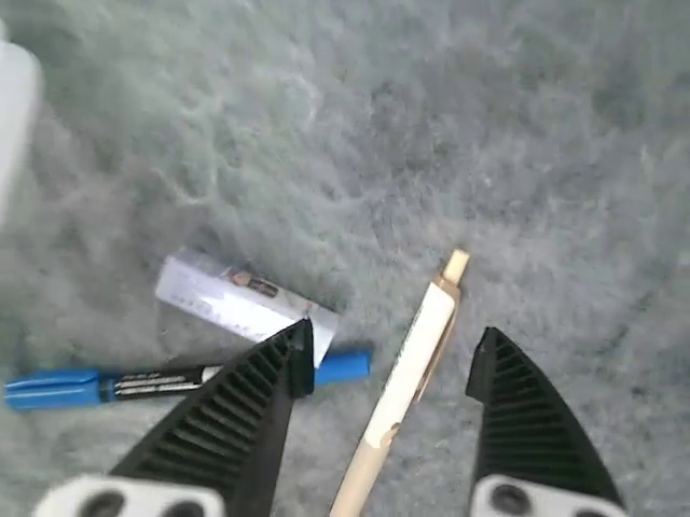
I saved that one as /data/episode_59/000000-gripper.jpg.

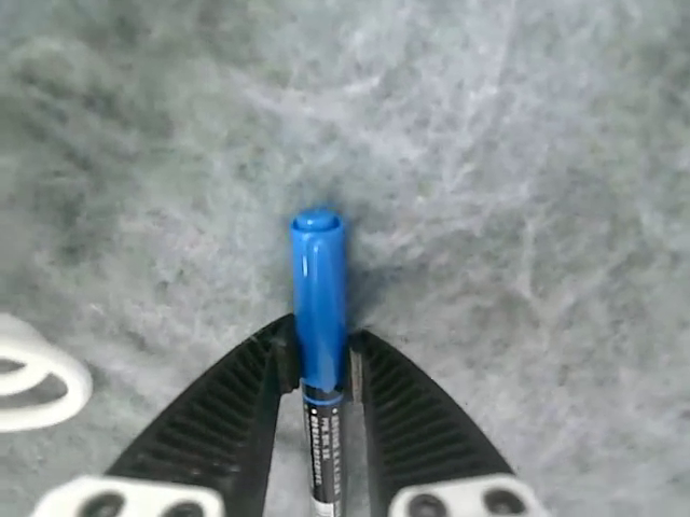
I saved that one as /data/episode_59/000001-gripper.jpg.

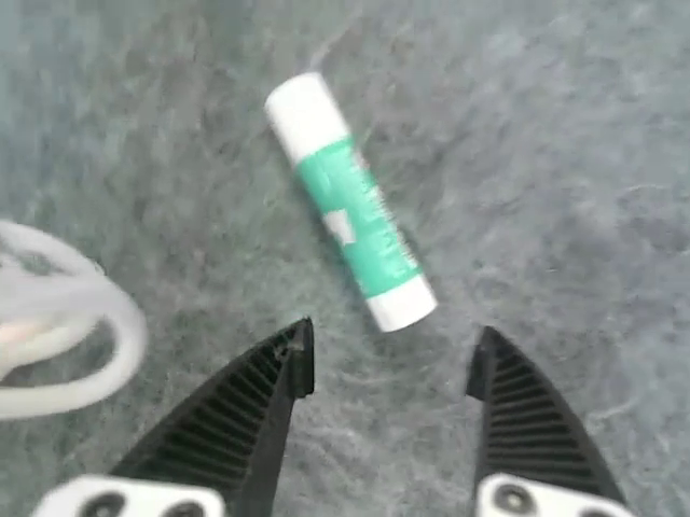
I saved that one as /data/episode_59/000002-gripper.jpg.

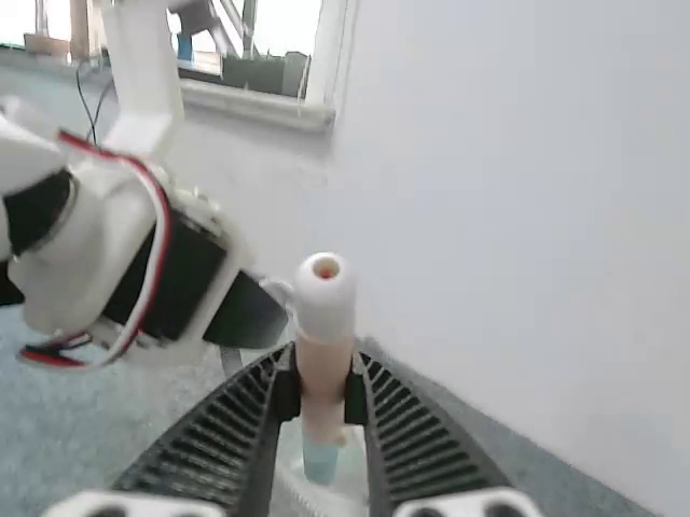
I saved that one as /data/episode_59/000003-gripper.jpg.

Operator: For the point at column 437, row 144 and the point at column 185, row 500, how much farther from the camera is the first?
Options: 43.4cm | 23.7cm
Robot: 43.4cm
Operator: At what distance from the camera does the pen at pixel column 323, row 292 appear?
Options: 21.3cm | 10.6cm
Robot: 10.6cm
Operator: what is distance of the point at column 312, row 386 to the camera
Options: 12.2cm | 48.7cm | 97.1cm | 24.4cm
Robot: 12.2cm
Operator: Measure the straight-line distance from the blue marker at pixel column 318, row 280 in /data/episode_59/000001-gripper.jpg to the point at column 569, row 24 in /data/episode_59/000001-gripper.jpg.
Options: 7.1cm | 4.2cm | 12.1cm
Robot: 7.1cm
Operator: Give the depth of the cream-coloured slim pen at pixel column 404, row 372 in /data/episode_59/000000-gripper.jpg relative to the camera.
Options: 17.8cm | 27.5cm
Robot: 17.8cm
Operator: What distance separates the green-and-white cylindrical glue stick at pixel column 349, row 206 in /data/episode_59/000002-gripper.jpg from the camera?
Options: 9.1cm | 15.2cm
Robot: 15.2cm
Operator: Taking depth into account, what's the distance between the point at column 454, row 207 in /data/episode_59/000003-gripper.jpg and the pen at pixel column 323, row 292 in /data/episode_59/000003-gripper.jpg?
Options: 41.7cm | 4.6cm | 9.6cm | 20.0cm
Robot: 41.7cm
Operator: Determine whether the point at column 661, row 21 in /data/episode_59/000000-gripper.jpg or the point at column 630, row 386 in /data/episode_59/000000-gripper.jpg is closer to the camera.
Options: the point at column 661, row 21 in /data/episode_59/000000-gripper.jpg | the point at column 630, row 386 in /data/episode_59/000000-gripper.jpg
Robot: the point at column 661, row 21 in /data/episode_59/000000-gripper.jpg
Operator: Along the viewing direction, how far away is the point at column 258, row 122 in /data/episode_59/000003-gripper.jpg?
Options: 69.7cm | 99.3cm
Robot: 69.7cm
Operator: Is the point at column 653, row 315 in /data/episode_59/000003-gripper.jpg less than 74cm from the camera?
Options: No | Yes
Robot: Yes
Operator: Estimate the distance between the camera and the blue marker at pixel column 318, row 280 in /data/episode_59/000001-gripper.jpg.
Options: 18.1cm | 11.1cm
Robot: 11.1cm
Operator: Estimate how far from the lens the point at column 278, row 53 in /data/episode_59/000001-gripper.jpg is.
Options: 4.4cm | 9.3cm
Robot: 9.3cm
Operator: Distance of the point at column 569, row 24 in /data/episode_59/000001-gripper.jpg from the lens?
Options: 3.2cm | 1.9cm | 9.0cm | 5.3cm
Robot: 9.0cm
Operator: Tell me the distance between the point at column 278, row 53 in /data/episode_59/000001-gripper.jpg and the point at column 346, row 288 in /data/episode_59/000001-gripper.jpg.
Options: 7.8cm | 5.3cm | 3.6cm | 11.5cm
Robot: 5.3cm
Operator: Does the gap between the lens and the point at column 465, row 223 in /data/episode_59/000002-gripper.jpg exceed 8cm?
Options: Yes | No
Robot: Yes
